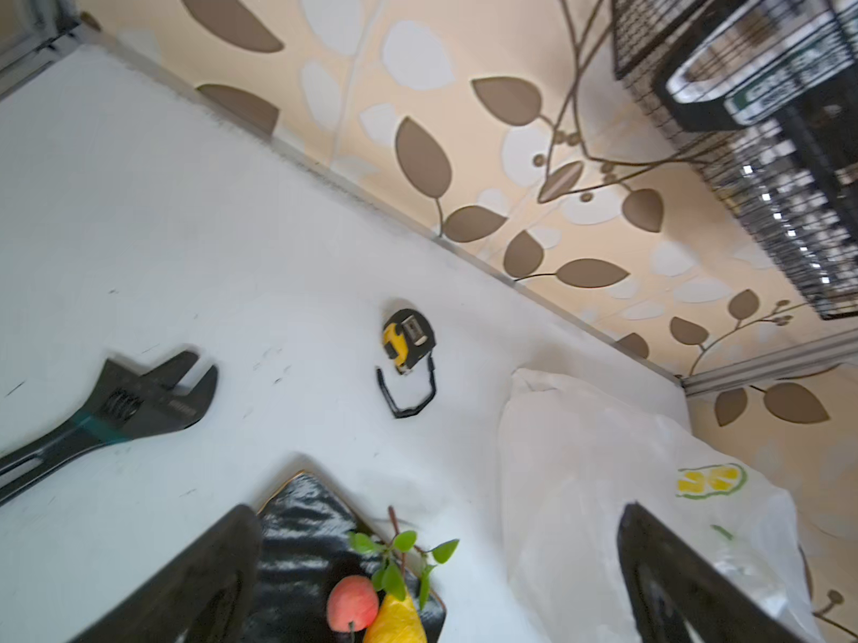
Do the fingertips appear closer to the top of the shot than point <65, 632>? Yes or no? yes
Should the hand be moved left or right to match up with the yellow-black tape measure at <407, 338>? left
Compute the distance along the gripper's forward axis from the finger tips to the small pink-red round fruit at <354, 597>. 109 millimeters
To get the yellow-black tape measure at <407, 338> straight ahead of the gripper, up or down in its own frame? down
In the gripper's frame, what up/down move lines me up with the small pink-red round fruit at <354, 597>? 235 millimeters down
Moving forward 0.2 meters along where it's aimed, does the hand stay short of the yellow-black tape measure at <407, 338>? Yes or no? yes
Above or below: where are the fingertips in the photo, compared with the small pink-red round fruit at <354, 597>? above
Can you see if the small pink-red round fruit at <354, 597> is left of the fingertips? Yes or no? yes
